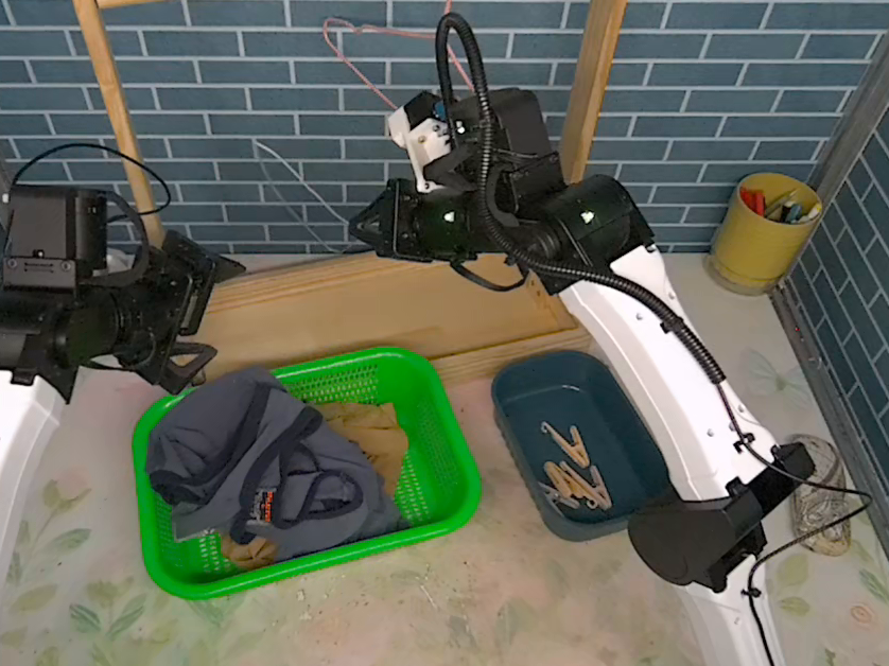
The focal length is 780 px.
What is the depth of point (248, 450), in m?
0.838
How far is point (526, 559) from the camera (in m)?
0.929
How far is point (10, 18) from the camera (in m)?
0.959
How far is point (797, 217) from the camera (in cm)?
111.8
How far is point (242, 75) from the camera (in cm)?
100.9
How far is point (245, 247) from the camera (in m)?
1.257
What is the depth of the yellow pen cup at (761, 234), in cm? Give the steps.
Actual size ≈ 13.1 cm
Edge pixels: (722, 214), (800, 253)
Size in pixels = √((800 - 722)² + (253 - 214)²) = 87 px
Depth = focal length × actual size / size in pixels = 780 × 13.1 / 87 = 117.4 cm
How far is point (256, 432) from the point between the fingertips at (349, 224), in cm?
26.3
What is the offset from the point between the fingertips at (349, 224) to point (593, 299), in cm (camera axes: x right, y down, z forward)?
17.8, 8.1, -21.5
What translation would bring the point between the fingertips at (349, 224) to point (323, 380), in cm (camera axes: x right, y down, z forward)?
-4.3, 16.6, 23.6
